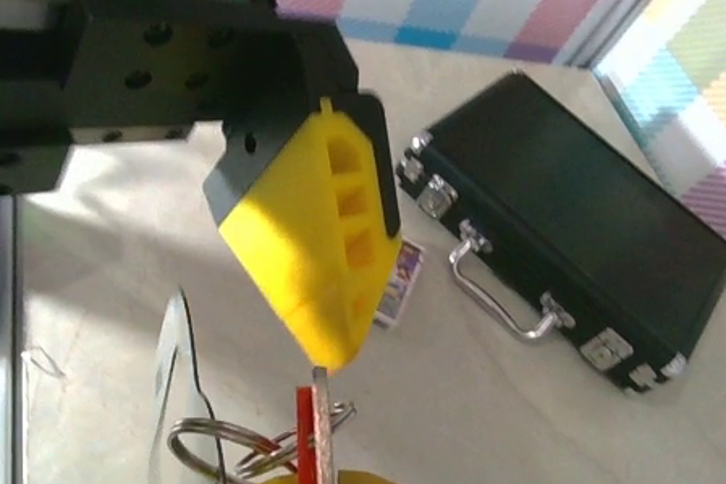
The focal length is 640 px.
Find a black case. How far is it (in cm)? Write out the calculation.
Pixel: (590, 240)
Endpoints: (440, 120), (699, 337)
Size in pixels = sqrt((699 - 440)**2 + (337 - 120)**2) = 338 px
Actual size ~ 29.0 cm
Distance from the camera = focal length * actual size / size in pixels = 640 * 29.0 / 338 = 54.9 cm
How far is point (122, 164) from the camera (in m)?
0.53
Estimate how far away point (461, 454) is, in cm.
47.6
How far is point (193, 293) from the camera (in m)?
0.48
